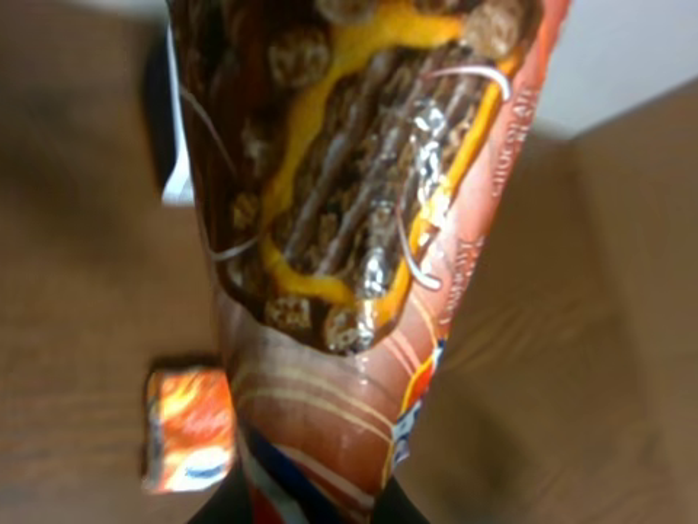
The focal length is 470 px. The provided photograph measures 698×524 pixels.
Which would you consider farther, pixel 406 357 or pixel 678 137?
pixel 678 137

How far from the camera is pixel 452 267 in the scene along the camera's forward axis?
6.5cm

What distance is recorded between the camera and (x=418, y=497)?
1.438ft

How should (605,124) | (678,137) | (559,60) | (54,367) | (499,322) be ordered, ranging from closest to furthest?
1. (54,367)
2. (499,322)
3. (559,60)
4. (678,137)
5. (605,124)

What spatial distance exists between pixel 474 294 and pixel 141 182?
39.4cm

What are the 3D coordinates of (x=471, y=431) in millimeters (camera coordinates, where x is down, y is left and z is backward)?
(178, -128, -508)

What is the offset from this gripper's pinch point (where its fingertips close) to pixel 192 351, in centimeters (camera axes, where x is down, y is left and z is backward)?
(3.1, 10.4, -23.8)

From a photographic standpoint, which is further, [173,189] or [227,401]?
[173,189]

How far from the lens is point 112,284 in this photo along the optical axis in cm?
30.7

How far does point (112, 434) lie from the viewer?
0.286 meters

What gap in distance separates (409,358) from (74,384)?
0.286 metres

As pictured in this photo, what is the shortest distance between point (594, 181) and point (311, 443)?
97.0cm

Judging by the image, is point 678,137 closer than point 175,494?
No

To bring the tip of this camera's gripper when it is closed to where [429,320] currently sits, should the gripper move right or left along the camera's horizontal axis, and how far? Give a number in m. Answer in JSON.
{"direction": "right", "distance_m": 0.020}

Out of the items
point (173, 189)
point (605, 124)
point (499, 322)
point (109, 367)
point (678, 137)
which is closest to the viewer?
point (109, 367)

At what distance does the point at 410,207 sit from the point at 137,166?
33.1 centimetres

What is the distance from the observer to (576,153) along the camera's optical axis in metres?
0.898

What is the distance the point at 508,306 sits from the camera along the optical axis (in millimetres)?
615

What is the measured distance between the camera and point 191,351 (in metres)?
0.332

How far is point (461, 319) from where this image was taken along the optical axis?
544mm

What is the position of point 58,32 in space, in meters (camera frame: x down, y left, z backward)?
(-0.167, 0.211, -0.324)

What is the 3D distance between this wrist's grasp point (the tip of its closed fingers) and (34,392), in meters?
0.249

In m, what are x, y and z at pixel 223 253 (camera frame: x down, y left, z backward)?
(-0.001, 0.017, -0.064)

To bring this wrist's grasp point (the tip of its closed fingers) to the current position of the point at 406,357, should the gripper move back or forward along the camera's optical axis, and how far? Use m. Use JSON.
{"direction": "back", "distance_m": 0.032}

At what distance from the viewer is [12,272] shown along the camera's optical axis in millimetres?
270

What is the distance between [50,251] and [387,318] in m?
0.301
